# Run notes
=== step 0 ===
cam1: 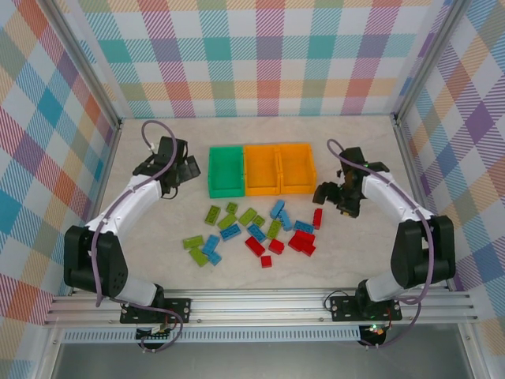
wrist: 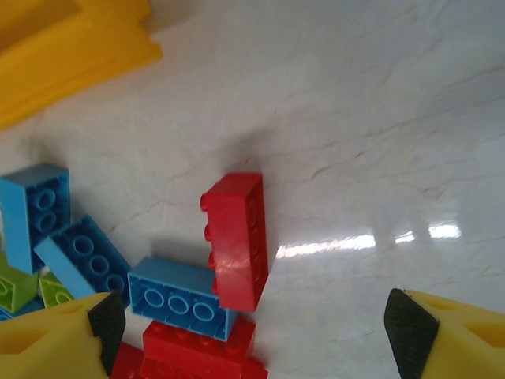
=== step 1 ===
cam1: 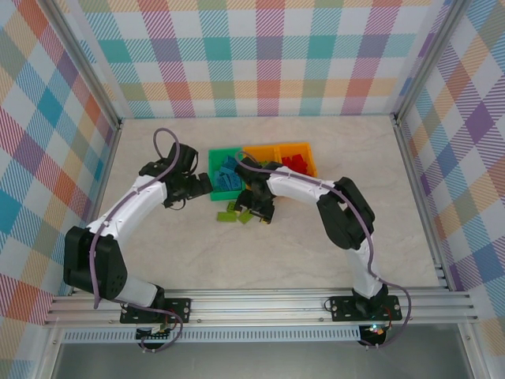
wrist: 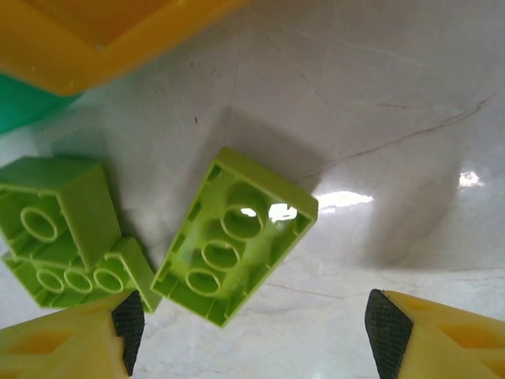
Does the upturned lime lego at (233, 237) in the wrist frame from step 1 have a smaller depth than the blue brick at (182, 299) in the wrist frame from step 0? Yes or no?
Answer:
Yes.
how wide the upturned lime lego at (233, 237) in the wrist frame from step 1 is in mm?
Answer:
Approximately 31 millimeters.
